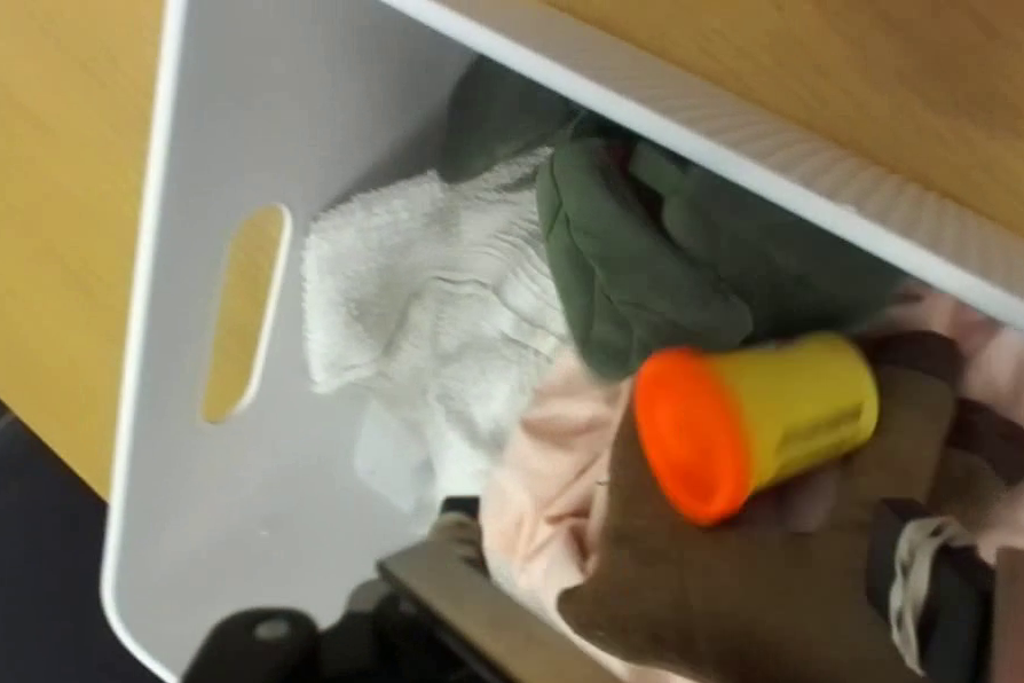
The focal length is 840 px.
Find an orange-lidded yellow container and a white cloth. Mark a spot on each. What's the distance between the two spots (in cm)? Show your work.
Orange-lidded yellow container: pixel (750, 414), depth ≈ 21.3 cm
White cloth: pixel (434, 316), depth ≈ 36.1 cm
Offset across the image ≈ 10.5 cm
Depth offset = 36.1 - 21.3 = 14.8 cm
Straight-line distance = √(offset across the image² + depth offset²) = √(10.5² + 14.8²) = 18.1 cm
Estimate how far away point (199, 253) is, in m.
0.28
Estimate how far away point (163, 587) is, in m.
0.37
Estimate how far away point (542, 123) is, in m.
0.32
